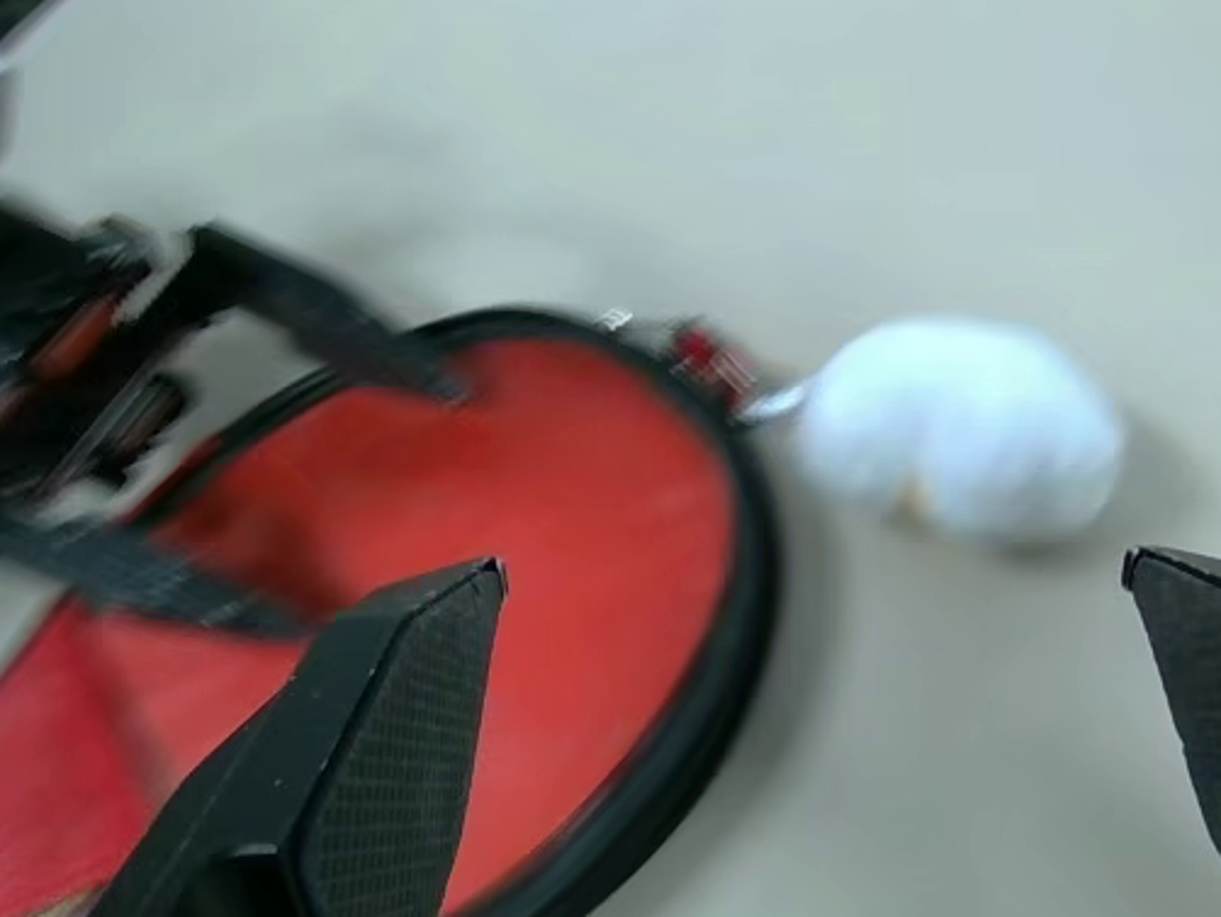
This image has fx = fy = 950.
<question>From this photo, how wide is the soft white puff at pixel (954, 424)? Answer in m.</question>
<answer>roughly 0.045 m</answer>
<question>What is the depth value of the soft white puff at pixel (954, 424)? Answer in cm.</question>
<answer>The camera is 18.4 cm from the soft white puff at pixel (954, 424).</answer>
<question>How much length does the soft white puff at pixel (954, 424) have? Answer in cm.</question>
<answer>around 6.5 cm</answer>
